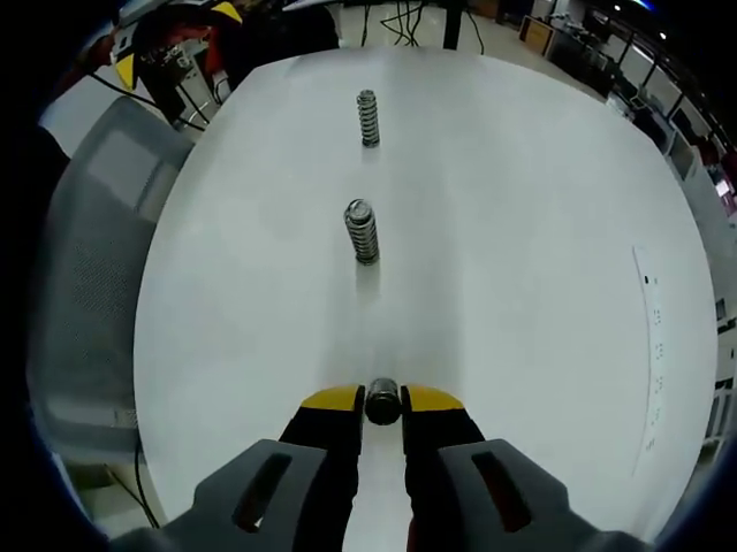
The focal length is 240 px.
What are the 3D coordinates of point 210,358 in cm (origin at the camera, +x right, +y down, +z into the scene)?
(-13.1, 6.1, 15.0)

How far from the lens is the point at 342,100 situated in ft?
0.769

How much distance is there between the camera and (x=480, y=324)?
15.3cm

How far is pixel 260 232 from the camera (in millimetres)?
180

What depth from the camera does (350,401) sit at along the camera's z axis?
0.089 meters

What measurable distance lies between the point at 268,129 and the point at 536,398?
0.369 meters

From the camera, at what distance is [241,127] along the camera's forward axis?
9.18 inches

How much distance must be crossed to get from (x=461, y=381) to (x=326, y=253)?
0.128 meters

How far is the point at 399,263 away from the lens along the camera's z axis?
0.551 ft

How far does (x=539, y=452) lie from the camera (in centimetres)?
11.9

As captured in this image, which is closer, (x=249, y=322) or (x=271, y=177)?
(x=249, y=322)

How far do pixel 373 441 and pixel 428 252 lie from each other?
135 mm

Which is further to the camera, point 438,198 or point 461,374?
point 438,198

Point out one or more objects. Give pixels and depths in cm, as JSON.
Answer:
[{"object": "upright metal pin", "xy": [363, 230], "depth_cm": 12.2}]

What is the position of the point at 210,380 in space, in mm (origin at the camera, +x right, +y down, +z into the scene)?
(-130, 77, 145)

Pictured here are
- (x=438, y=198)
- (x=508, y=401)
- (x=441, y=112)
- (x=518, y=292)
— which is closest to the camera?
(x=508, y=401)

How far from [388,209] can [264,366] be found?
0.483 ft

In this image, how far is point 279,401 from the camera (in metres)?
0.141
